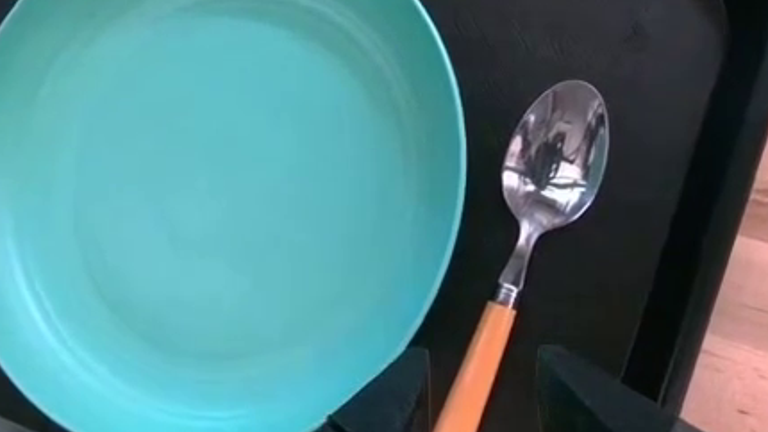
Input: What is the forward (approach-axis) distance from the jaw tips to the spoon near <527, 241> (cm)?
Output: 14.9
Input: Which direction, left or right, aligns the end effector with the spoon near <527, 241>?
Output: right
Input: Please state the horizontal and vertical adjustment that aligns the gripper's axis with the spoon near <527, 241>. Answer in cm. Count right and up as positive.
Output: 3.1, -2.2
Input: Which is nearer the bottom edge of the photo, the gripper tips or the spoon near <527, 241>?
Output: the gripper tips
